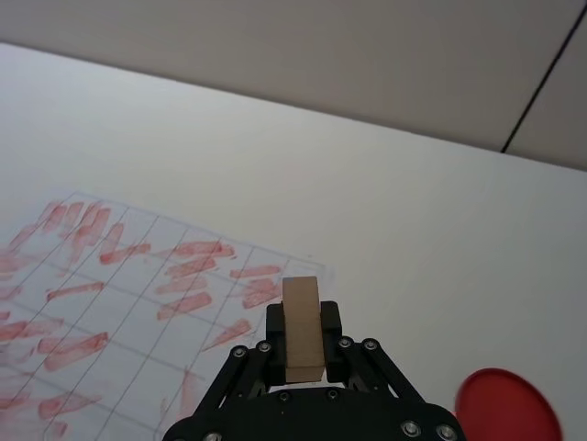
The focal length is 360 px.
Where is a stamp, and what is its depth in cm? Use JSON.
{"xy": [301, 329], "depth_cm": 15.8}
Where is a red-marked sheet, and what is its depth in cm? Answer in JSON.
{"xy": [138, 277], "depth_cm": 30.9}
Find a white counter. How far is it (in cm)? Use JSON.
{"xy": [385, 201], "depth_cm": 35.4}
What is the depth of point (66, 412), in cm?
25.2
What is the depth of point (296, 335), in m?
0.16
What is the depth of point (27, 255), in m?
0.32
